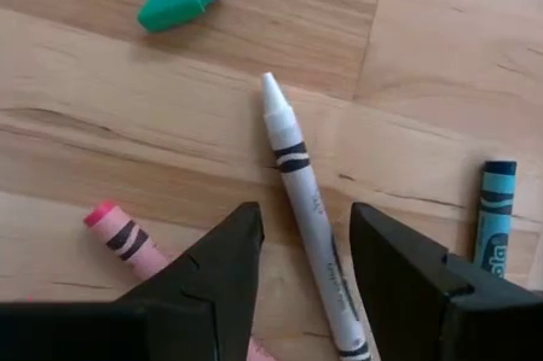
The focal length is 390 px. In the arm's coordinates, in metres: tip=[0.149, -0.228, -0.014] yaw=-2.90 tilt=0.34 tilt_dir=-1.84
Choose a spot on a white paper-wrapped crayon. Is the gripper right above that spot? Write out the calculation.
White paper-wrapped crayon: at (302, 215)
Going straight down, the gripper lands at: (310, 217)
Gap right in the image ≈ -0.004 m
Gap up in the image ≈ 0.002 m
Image right, in the arm's axes = (cos(yaw), sin(yaw)) = (cos(-2.90), sin(-2.90)) = (-0.971, -0.239)
Image up, in the arm's axes = (-sin(yaw), cos(yaw)) = (0.239, -0.971)
Move = gap right * image right + gap up * image up = -0.004 * (-0.971, -0.239) + 0.002 * (0.239, -0.971) = (0.004, -0.001) m
New position = tip + move = (0.149, -0.228) + (0.004, -0.001) = (0.153, -0.229) m
Length of the move = sqrt(0.004^2 + (-0.001)^2) = 0.004 m
Lined up (within 0.02 m)? 0.004 < 0.02, so yes
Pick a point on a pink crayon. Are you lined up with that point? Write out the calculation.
Pink crayon: at (126, 240)
Going straight down, the gripper lands at: (310, 217)
Gap right in the image ≈ -0.048 m
Gap up in the image ≈ -0.004 m
Image right, in the arm's axes = (cos(yaw), sin(yaw)) = (cos(-2.90), sin(-2.90)) = (-0.971, -0.239)
Image up, in the arm's axes = (-sin(yaw), cos(yaw)) = (0.239, -0.971)
Move = gap right * image right + gap up * image up = -0.048 * (-0.971, -0.239) + (-0.004) * (0.239, -0.971) = (0.046, 0.015) m
New position = tip + move = (0.149, -0.228) + (0.046, 0.015) = (0.195, -0.213) m
Length of the move = sqrt(0.046^2 + 0.015^2) = 0.048 m
Lined up (within 0.02 m)? 0.048 >= 0.02, so no
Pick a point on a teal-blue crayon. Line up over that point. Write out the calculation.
Teal-blue crayon: at (495, 219)
Going straight down, the gripper lands at: (310, 217)
Gap right in the image ≈ 0.055 m
Gap up in the image ≈ -0.002 m
Image right, in the arm's axes = (cos(yaw), sin(yaw)) = (cos(-2.90), sin(-2.90)) = (-0.971, -0.239)
Image up, in the arm's axes = (-sin(yaw), cos(yaw)) = (0.239, -0.971)
Move = gap right * image right + gap up * image up = 0.055 * (-0.971, -0.239) + (-0.002) * (0.239, -0.971) = (-0.054, -0.011) m
New position = tip + move = (0.149, -0.228) + (-0.054, -0.011) = (0.095, -0.239) m
Length of the move = sqrt((-0.054)^2 + (-0.011)^2) = 0.055 m
Lined up before the move (within 0.02 m)? 0.055 >= 0.02, so no
